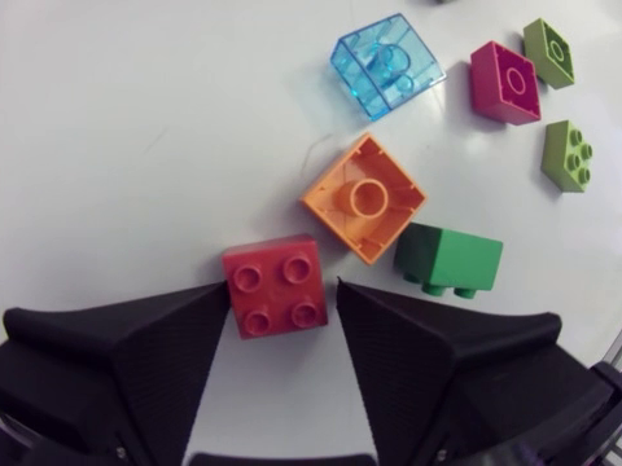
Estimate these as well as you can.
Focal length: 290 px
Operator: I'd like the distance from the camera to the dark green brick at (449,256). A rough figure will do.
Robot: 9 cm
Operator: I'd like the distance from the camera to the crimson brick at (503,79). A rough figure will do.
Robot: 10 cm
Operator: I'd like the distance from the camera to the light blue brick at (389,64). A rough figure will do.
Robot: 9 cm
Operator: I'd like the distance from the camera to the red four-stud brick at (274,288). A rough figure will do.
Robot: 9 cm
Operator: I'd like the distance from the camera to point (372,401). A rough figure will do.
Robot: 8 cm
